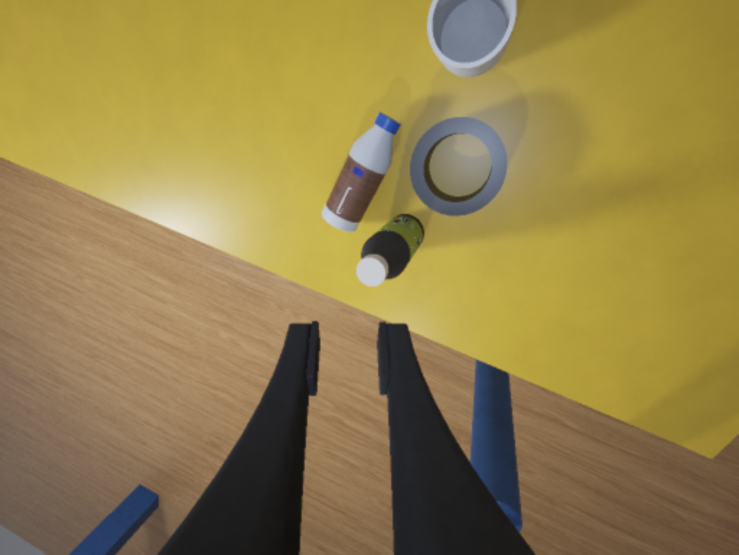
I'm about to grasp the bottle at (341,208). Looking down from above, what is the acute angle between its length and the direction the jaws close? 63°
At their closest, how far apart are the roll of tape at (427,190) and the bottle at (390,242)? 3.2 centimetres
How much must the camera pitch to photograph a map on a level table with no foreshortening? 27°
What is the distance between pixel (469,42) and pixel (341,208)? 23.6 centimetres
